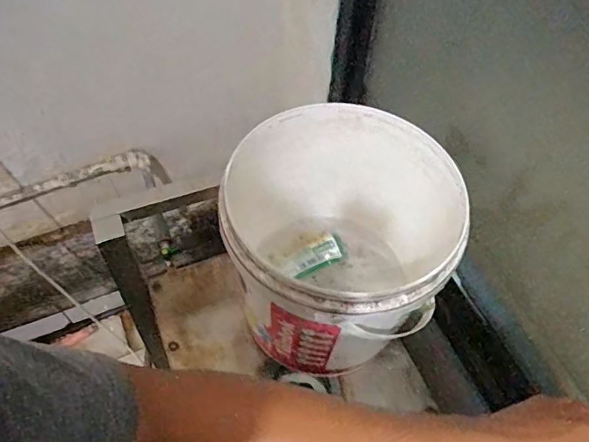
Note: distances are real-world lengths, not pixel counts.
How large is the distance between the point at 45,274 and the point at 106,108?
480mm

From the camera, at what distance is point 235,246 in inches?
22.76

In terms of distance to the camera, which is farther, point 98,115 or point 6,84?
point 98,115

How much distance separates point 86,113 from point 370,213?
0.63 metres

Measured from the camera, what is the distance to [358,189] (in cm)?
82.0

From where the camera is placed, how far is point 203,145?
122.5cm

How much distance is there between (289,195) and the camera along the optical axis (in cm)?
85.1

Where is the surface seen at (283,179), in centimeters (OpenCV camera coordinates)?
(-1.8, -6.8, 82.0)

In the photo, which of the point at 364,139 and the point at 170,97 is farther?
the point at 170,97

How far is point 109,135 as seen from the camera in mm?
1091

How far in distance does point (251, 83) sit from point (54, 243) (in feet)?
2.00

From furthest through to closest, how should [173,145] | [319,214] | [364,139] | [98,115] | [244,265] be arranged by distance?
[173,145] > [98,115] > [319,214] > [364,139] > [244,265]

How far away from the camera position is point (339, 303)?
1.777 feet

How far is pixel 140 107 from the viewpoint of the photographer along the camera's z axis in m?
1.12

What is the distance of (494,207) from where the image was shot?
25.32 inches

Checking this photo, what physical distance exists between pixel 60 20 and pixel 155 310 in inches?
20.41

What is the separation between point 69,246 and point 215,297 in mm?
529

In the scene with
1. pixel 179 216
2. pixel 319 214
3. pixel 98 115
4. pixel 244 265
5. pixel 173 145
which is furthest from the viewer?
pixel 179 216

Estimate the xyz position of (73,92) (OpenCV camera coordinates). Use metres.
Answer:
(-0.436, -0.255, 0.982)

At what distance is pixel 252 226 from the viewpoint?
2.933 ft

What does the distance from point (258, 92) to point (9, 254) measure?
0.70 m

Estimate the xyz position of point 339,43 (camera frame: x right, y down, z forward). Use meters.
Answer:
(0.083, -0.327, 0.913)

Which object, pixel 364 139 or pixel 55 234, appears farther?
pixel 55 234
